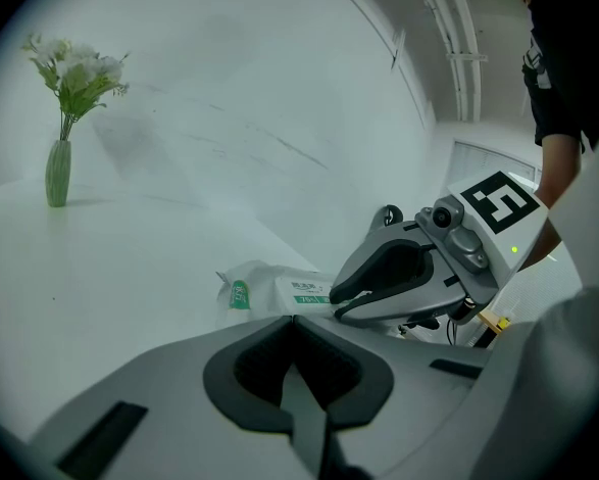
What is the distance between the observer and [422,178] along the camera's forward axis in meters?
1.921

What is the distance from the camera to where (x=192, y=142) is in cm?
39.2

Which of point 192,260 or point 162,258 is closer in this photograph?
point 162,258

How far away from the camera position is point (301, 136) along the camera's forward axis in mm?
624

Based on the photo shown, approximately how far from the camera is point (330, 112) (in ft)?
2.141

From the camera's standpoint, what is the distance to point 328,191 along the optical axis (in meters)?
0.868

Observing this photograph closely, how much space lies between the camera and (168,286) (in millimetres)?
147

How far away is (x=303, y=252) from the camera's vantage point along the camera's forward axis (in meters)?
0.946

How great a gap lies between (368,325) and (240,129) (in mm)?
648

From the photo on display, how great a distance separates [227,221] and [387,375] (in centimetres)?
50.2

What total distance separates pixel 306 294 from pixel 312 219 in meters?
0.766

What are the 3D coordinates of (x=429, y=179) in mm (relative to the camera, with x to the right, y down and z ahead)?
(2202, -1037, 2096)

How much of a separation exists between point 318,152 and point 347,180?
30.4 cm

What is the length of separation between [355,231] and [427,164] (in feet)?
6.751

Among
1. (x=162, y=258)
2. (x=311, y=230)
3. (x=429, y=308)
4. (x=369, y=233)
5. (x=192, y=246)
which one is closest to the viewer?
(x=429, y=308)

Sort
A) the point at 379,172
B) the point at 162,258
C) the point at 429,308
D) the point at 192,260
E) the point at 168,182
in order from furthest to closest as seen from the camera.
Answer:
the point at 379,172 → the point at 168,182 → the point at 192,260 → the point at 162,258 → the point at 429,308

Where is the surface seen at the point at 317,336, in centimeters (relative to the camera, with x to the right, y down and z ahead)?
(1.1, 5.6, 8.1)

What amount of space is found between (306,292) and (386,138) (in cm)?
140.3

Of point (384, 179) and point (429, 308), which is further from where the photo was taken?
point (384, 179)

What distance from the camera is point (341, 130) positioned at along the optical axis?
2.423ft

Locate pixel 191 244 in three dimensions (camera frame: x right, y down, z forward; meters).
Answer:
(-0.198, 0.008, 0.247)

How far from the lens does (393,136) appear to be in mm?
1065
